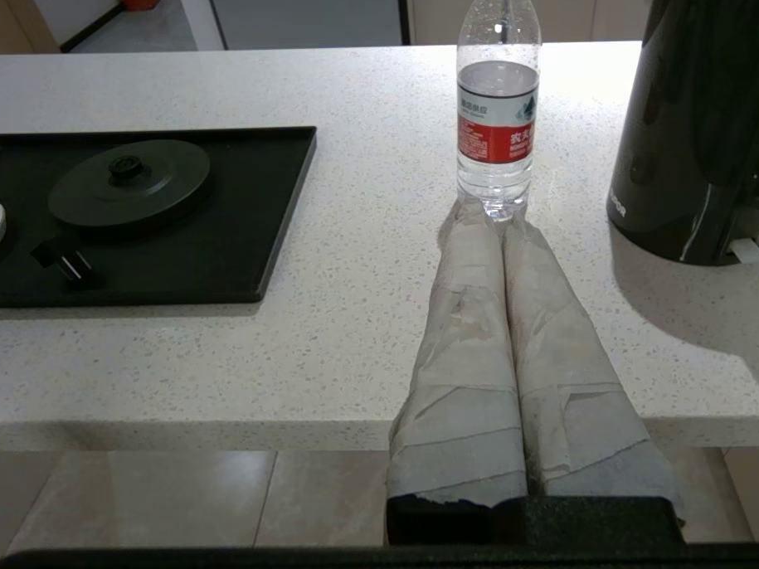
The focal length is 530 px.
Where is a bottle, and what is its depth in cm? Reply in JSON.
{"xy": [501, 26], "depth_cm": 35.5}
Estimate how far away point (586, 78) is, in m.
0.649
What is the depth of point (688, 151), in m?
0.357
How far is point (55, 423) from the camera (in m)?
0.335
